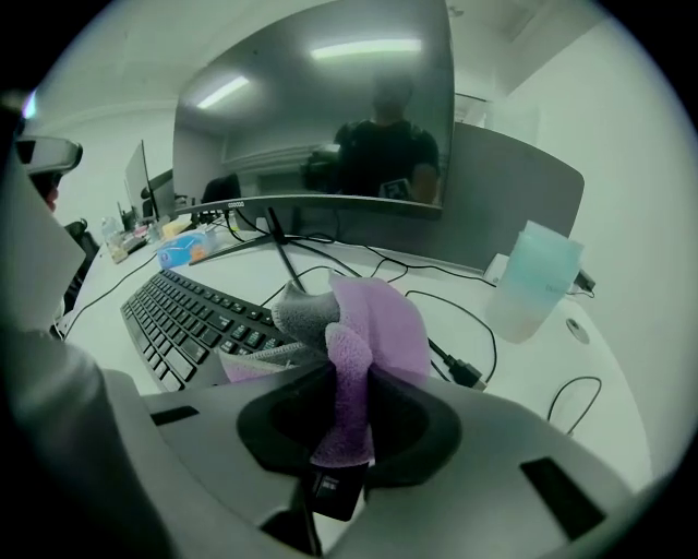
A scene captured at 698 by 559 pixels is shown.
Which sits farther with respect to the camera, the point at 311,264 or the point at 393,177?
the point at 311,264

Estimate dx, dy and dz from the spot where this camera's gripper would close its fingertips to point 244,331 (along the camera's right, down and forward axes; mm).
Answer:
(-102, -5, 38)

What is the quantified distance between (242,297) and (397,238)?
298mm

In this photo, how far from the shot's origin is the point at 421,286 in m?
0.27

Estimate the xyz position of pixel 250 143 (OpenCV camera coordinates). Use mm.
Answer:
(-164, -220, 189)

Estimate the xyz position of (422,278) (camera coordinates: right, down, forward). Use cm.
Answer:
(12.2, -0.8, 28.6)

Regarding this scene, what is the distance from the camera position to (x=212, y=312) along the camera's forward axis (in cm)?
15.8

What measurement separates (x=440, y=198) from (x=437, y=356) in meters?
0.18

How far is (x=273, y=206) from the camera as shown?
22.7 centimetres

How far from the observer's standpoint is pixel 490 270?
277 millimetres

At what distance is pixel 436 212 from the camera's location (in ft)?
0.57

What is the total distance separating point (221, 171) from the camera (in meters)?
0.22

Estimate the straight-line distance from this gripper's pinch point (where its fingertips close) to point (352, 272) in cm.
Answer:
19.3

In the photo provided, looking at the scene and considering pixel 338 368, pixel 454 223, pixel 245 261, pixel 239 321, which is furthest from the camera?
pixel 245 261

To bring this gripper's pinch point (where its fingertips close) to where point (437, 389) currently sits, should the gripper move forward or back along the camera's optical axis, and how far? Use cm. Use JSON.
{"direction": "back", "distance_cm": 4.3}

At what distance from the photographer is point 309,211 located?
351mm

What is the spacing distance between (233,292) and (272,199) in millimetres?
160

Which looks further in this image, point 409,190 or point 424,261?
point 424,261

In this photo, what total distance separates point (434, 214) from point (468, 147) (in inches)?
6.37

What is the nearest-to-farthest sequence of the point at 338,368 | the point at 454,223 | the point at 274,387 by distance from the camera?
the point at 274,387, the point at 338,368, the point at 454,223

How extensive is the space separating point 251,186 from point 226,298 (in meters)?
0.18

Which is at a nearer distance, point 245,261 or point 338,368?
point 338,368

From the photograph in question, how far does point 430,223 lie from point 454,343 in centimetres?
21.3

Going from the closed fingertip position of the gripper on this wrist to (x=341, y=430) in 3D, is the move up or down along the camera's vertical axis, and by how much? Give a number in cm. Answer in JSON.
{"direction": "down", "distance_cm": 4.6}

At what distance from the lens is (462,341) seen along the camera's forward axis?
7.01 inches

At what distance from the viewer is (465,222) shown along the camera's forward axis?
25.7cm

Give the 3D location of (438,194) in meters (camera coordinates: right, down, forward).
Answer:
(0.096, -0.101, 0.164)
